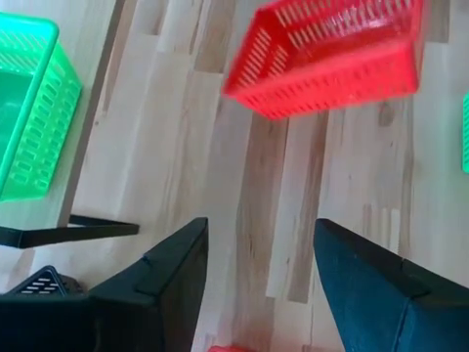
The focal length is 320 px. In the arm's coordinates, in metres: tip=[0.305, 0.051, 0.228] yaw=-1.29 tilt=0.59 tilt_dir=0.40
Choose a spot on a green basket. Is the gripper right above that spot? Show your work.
Green basket: at (3, 87)
Spot straight below the gripper: (267, 248)
Error right in the image ≈ -0.202 m
Error up in the image ≈ 0.119 m
Image right, in the arm's axes = (cos(yaw), sin(yaw)) = (cos(-1.29), sin(-1.29)) = (0.277, -0.961)
Image up, in the arm's axes = (-sin(yaw), cos(yaw)) = (0.961, 0.277)
Move = error right × image right + error up × image up = -0.202 × (0.277, -0.961) + 0.119 × (0.961, 0.277) = (0.058, 0.227) m
Target = tip + move = (0.305, 0.051) + (0.058, 0.227) = (0.363, 0.278) m
Length of the move = √(0.058² + 0.227²) = 0.234 m
Lined up (within 0.02 m)? 0.234 ≥ 0.02, so no
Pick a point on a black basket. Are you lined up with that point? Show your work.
Black basket: at (46, 284)
Spot straight below the gripper: (267, 248)
Error right in the image ≈ -0.217 m
Error up in the image ≈ -0.035 m
Image right, in the arm's axes = (cos(yaw), sin(yaw)) = (cos(-1.29), sin(-1.29)) = (0.277, -0.961)
Image up, in the arm's axes = (-sin(yaw), cos(yaw)) = (0.961, 0.277)
Move = error right × image right + error up × image up = -0.217 × (0.277, -0.961) + (-0.035) × (0.961, 0.277) = (-0.094, 0.199) m
Target = tip + move = (0.305, 0.051) + (-0.094, 0.199) = (0.211, 0.250) m
Length of the move = √((-0.094)² + 0.199²) = 0.220 m
Lined up (within 0.02 m)? 0.220 ≥ 0.02, so no
